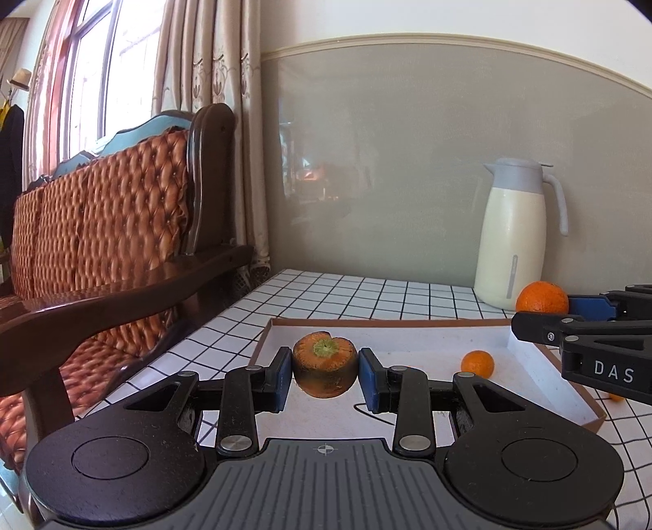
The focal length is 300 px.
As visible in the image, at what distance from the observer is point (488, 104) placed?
50.6 centimetres

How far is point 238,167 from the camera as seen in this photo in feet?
2.196

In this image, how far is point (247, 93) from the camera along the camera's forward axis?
0.611 metres

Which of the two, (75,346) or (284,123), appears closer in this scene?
(75,346)

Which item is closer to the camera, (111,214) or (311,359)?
(311,359)

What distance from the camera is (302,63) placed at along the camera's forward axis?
1.976ft

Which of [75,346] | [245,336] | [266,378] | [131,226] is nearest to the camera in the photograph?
[266,378]

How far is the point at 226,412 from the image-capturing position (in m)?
0.072

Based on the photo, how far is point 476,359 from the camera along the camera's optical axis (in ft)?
1.001

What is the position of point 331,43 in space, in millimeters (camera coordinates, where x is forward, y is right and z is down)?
(563, 16, -564)

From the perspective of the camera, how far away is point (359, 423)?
26.8 centimetres

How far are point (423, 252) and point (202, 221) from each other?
1.590 ft

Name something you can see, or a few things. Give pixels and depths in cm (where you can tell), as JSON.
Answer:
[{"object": "cream thermos jug", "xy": [515, 232], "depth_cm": 45.0}, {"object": "white cardboard tray", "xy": [578, 401]}]

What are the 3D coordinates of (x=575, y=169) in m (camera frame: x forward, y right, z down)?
(0.475, 0.559, -0.250)

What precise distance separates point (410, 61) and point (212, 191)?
0.531 m

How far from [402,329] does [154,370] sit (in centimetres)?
31.9

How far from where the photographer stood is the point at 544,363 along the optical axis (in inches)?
11.08

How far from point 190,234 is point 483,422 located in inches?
24.89
